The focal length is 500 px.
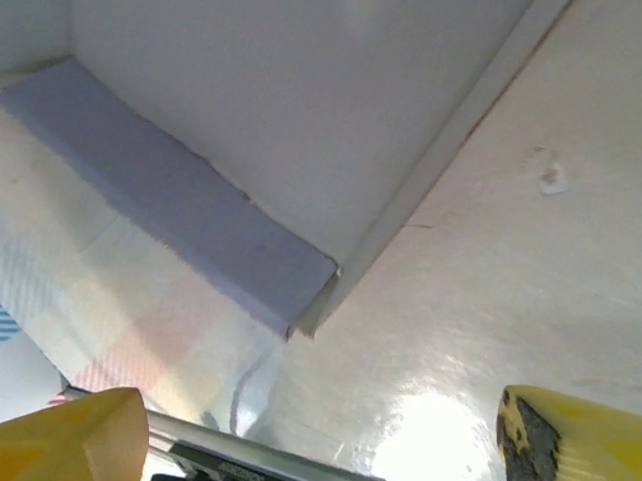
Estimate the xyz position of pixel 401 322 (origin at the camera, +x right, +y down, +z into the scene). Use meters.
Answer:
(0.028, 0.029, 0.177)

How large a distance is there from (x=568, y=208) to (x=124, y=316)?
0.27 metres

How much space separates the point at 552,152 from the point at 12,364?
59.7 centimetres

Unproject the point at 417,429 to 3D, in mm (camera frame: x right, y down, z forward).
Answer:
(41, 80, 216)

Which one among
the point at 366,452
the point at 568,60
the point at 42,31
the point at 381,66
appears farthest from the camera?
the point at 366,452

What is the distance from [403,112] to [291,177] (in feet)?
0.16

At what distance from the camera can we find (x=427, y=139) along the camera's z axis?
0.417 ft

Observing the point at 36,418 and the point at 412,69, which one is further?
the point at 412,69

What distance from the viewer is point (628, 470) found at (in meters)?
0.07

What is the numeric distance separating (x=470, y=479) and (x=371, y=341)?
8.2cm

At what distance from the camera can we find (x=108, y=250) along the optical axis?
0.27 meters

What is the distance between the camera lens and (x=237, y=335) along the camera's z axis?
0.818ft

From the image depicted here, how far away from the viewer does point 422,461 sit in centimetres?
22.9

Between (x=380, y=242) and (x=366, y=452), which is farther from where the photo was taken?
(x=366, y=452)

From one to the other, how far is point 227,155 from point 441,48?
0.09 meters

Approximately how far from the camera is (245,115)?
15.5 cm

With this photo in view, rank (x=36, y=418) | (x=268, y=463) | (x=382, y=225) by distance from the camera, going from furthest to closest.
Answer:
(x=268, y=463) → (x=382, y=225) → (x=36, y=418)

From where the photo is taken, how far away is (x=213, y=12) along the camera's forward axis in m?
0.14

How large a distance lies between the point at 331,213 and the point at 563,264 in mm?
69

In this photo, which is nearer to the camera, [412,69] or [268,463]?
[412,69]

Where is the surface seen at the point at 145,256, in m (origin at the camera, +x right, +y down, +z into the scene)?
(-0.088, 0.008, 0.249)

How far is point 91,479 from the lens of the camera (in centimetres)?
7.5

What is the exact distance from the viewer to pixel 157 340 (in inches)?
12.27
